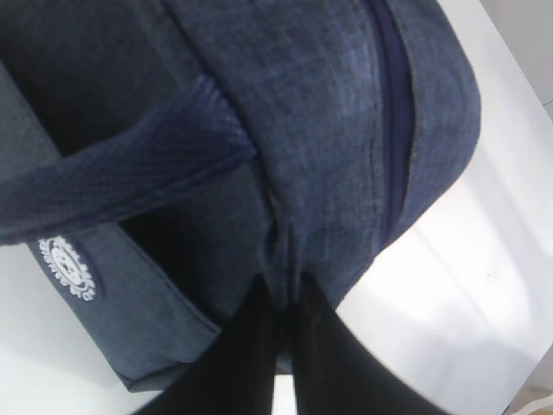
What distance is there between point column 249, row 368 and point column 228, row 330, in cm? 1.3 cm.
What distance is there between point column 375, row 399 and point column 206, row 391, in cm? 2.6 cm.
What distance is there between point column 254, row 124 and point column 423, row 402, in cm? 5.4 cm.
Give me the range from the camera to point column 206, row 391. Report lengths in cm. 6.7 cm.
Which has the larger distance to the camera, point column 300, row 304 or point column 423, row 402? Point column 300, row 304.
